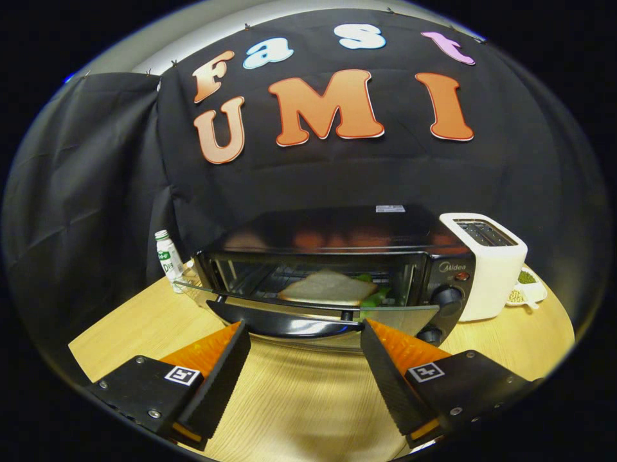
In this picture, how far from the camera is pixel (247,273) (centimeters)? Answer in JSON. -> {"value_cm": 30.9}
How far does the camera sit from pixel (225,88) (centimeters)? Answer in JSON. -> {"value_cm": 59.8}
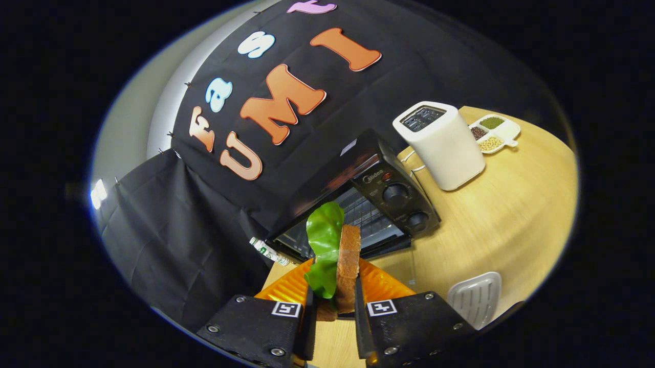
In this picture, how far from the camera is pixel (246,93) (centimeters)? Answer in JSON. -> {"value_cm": 55.2}
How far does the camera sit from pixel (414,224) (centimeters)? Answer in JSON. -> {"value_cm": 21.1}
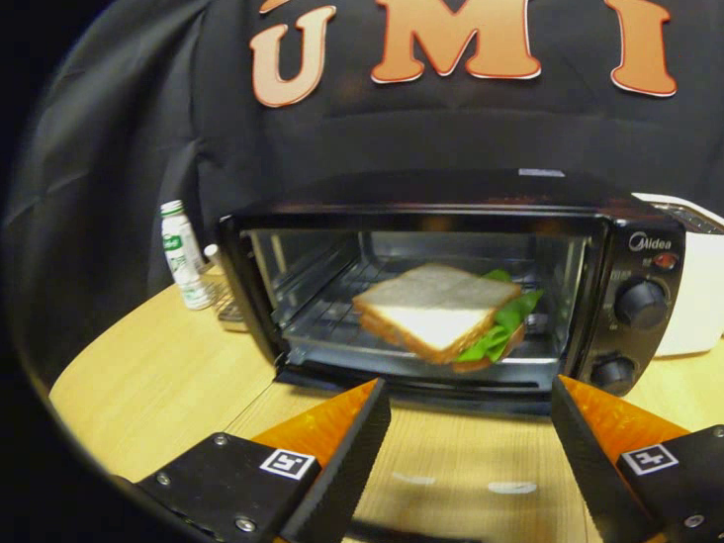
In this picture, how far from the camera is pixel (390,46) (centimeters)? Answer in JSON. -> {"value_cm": 50.5}
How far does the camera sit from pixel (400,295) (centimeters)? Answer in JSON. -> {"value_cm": 23.0}
